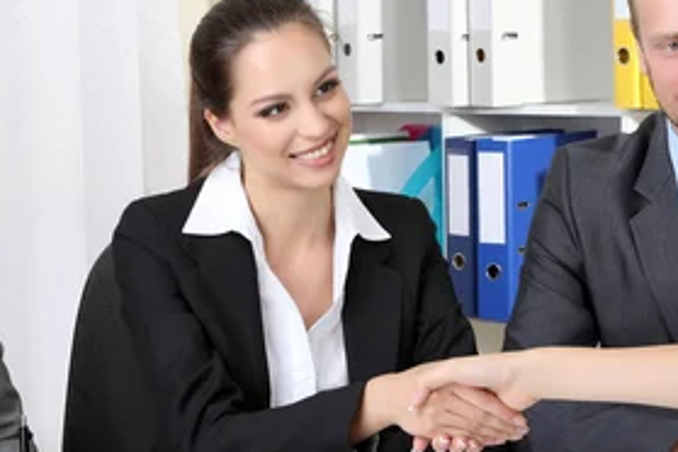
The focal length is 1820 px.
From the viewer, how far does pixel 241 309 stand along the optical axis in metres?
2.48

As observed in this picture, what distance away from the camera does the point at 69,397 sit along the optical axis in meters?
2.66

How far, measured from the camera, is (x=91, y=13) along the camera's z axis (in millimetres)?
3974

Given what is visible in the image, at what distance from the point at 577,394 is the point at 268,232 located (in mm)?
675

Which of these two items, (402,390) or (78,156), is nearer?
(402,390)

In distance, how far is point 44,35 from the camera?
12.7 feet

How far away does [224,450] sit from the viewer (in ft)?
7.34

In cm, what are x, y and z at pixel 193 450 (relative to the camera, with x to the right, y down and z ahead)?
(-19, 29, 232)

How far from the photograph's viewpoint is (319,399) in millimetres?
2228

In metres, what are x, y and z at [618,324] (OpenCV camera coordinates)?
(0.39, 0.14, 2.56)

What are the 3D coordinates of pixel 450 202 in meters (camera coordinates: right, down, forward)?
(0.24, -0.05, 3.92)

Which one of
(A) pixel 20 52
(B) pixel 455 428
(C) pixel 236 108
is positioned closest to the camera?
(B) pixel 455 428

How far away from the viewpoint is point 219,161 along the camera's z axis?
2.73 m

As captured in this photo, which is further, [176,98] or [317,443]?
[176,98]

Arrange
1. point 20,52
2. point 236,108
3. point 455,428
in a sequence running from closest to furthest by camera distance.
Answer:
point 455,428 → point 236,108 → point 20,52

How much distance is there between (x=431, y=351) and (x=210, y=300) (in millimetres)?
327

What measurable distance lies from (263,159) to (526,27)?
4.53 feet

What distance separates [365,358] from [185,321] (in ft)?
0.85

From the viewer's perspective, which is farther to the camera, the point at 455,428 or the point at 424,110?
the point at 424,110

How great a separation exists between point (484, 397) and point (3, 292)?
76.2 inches

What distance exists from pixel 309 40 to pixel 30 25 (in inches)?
54.2

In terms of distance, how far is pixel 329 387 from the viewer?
2.54 metres

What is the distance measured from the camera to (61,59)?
3.89 metres
